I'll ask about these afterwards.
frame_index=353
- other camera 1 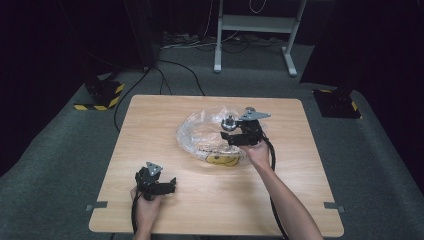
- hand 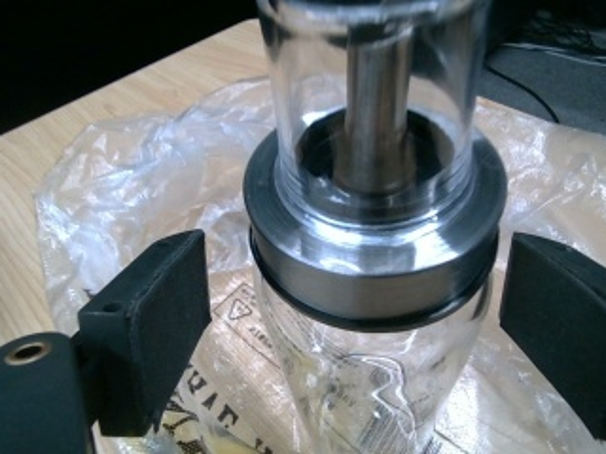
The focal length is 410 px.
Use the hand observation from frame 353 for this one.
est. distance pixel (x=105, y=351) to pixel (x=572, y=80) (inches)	70.4
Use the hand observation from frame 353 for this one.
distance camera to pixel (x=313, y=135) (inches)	2.4
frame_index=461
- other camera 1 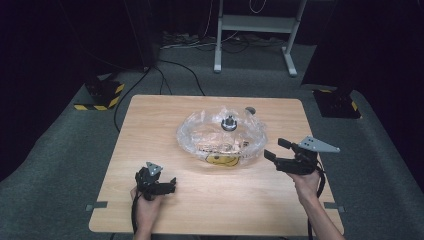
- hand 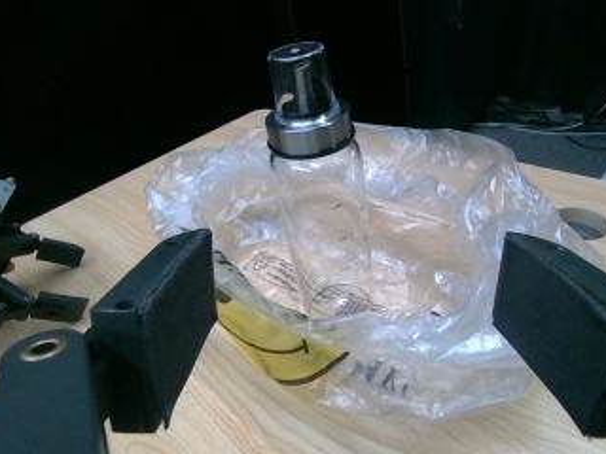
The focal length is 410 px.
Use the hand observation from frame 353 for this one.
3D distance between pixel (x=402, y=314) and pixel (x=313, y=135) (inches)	1.4
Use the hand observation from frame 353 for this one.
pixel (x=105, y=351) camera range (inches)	2.6
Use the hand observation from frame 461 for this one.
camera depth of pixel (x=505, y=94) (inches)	78.1
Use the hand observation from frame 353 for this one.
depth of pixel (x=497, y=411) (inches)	7.7
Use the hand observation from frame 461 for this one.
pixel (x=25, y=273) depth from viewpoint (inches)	17.8
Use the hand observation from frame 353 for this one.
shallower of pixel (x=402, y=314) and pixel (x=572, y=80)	pixel (x=402, y=314)
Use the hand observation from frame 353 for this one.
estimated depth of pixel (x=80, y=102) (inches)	17.5
